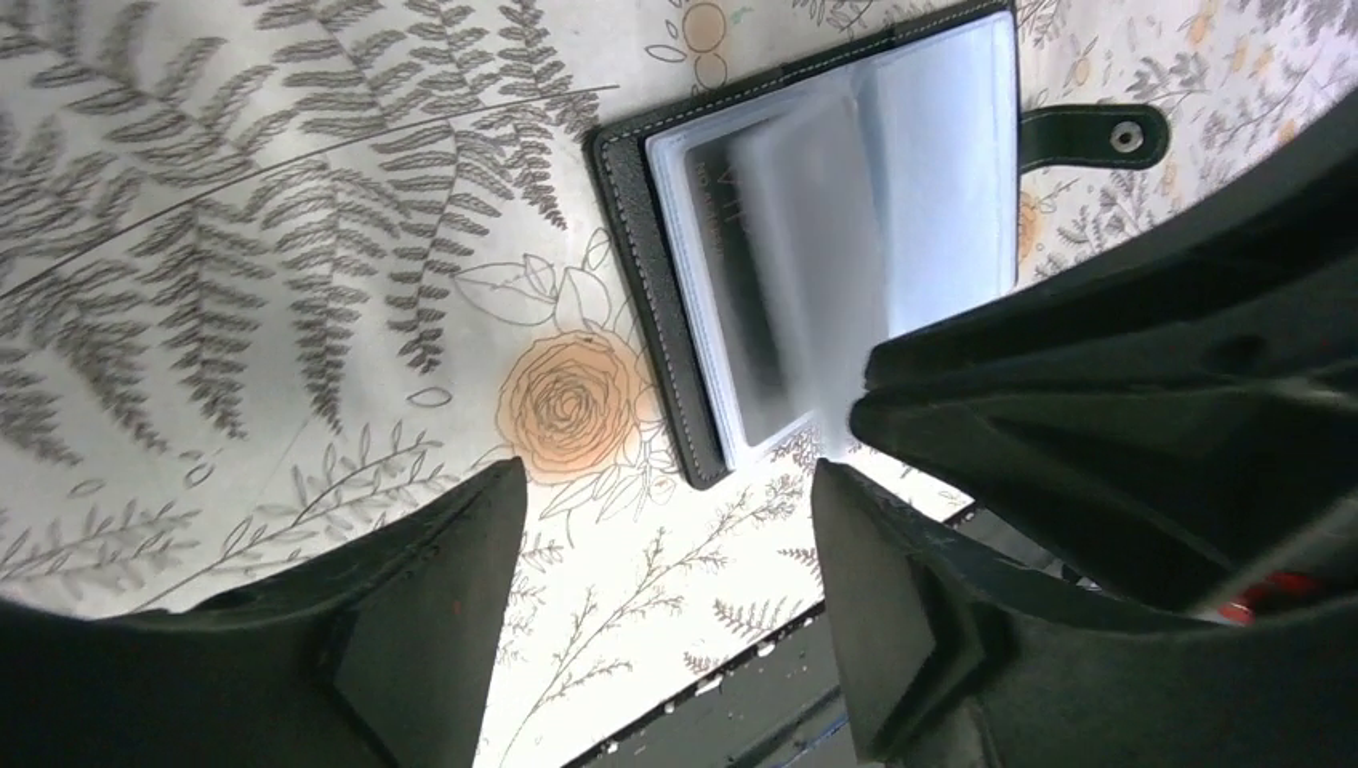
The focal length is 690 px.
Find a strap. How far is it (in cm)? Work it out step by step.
Pixel: (1072, 135)
Endpoints: (1092, 104), (1095, 166)
Apparent span = √((1095 − 1092)² + (166 − 104)²) = 62 px
Actual span ≈ 2.0 cm
Distance = focal length × actual span ÷ apparent span = 690 × 2.0 ÷ 62 = 22.3 cm
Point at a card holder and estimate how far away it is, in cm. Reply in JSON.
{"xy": [931, 156], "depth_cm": 21.0}
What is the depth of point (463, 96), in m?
0.141
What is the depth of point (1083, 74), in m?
0.257
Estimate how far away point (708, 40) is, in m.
0.168
